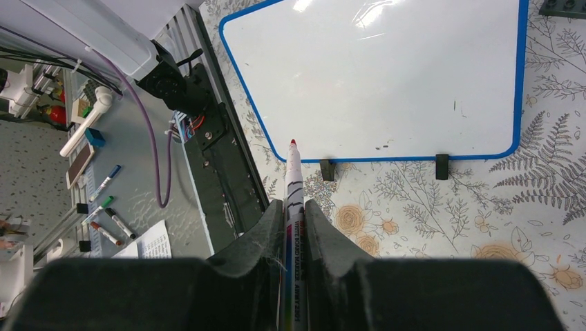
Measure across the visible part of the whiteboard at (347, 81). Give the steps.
Physical size: about 30.1 cm
Edge pixels: (240, 81), (522, 81)
Size in pixels = 522 - 240 = 282 px
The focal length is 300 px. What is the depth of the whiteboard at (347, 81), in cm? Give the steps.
Distance from the camera = focal length * physical size / size in pixels = 300 * 30.1 / 282 = 32.0 cm
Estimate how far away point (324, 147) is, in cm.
40.4
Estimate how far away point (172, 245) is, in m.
0.577
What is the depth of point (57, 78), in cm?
115.5
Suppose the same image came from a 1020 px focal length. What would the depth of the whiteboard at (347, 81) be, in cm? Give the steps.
Distance from the camera = focal length * physical size / size in pixels = 1020 * 30.1 / 282 = 108.9 cm
